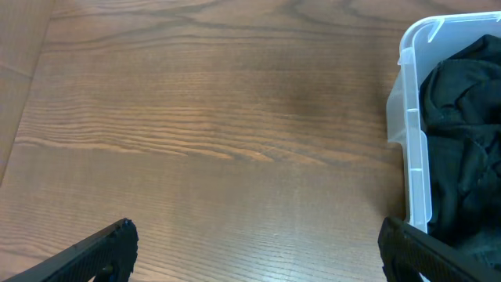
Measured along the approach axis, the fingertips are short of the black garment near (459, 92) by 0.18 metres.
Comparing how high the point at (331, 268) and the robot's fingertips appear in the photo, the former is lower.
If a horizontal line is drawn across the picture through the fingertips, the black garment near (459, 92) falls above it.
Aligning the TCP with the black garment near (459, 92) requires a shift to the right.
